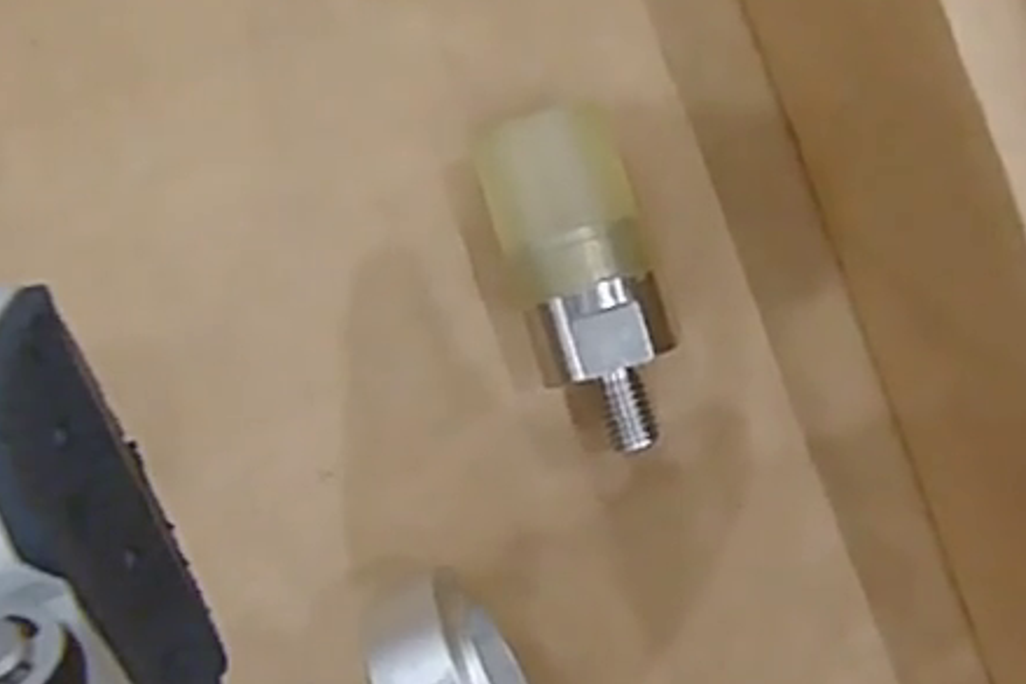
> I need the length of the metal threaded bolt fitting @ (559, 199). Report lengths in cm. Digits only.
6.1
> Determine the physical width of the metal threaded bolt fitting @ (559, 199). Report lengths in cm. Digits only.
2.1
